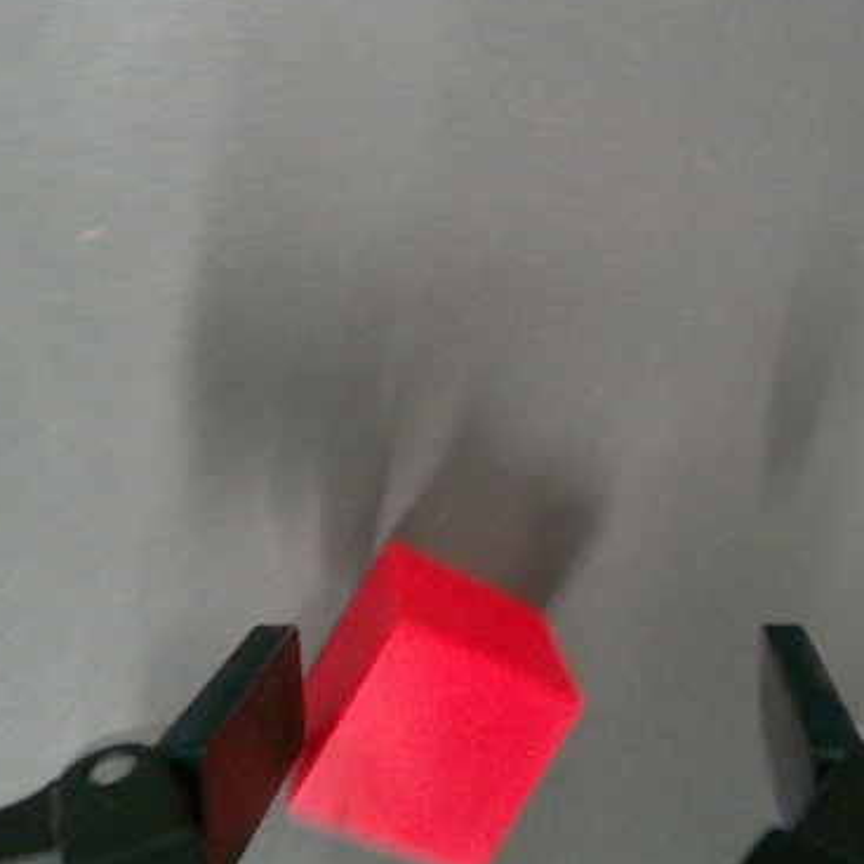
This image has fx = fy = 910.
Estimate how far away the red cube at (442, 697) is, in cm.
15.0
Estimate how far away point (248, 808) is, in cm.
13.2
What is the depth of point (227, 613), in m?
0.164
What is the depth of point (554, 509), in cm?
17.6
